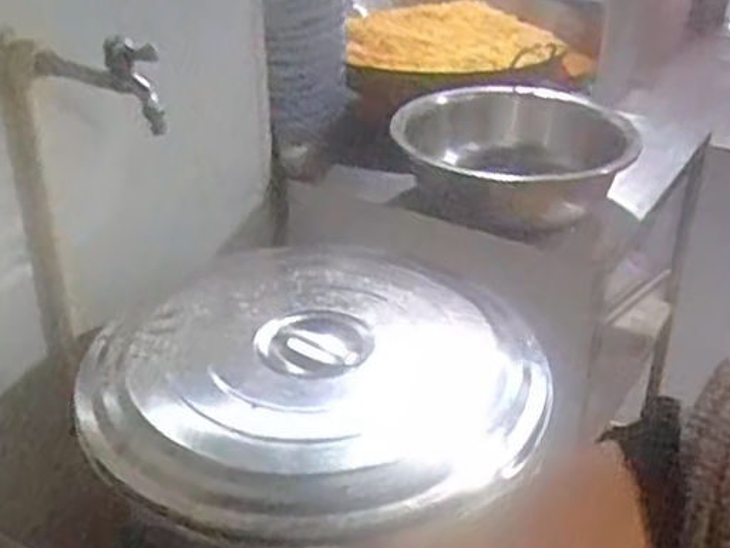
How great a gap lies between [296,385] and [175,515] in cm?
21.7

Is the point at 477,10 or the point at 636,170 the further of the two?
the point at 477,10

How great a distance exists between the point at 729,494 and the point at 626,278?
156.4 centimetres

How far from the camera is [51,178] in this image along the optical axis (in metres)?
1.090

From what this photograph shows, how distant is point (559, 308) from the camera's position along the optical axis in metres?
1.551

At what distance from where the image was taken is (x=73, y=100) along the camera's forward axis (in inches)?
40.73

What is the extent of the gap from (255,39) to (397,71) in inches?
15.08

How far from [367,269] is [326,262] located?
2.28 inches

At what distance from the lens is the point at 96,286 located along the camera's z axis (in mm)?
1170

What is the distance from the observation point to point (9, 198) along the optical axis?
1085 mm

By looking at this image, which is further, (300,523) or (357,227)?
(357,227)

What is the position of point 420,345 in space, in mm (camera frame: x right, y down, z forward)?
(68, 87, 1151)

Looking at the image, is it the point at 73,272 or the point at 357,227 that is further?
the point at 357,227

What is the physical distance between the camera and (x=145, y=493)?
91.6 centimetres

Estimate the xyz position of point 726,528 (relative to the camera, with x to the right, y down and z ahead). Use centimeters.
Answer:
(12.9, 9.1, 33.0)

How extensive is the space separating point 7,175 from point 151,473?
1.282 feet

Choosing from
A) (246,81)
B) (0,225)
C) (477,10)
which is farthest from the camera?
(477,10)

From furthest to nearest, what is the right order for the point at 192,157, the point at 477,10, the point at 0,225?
1. the point at 477,10
2. the point at 192,157
3. the point at 0,225

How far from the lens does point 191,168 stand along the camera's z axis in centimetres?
122.1

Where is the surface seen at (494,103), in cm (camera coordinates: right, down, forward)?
(21.8, -28.7, 157.0)

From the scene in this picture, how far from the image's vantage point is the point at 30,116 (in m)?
1.040

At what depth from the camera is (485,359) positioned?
1.189 metres

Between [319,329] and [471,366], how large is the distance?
0.684ft
